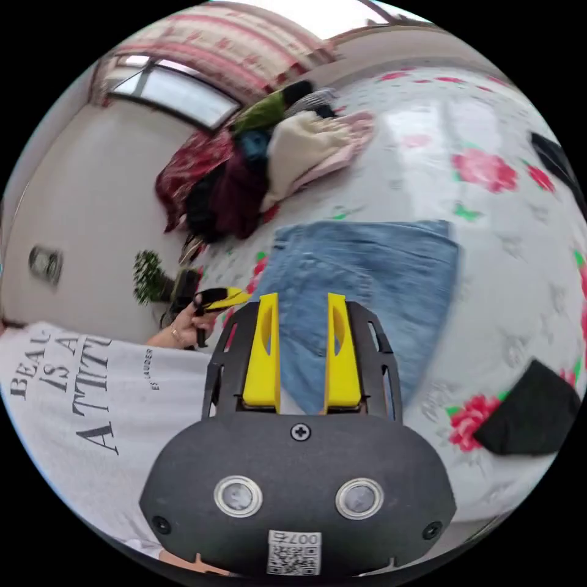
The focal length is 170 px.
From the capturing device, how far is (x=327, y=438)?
43 millimetres

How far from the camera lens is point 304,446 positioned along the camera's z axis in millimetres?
41
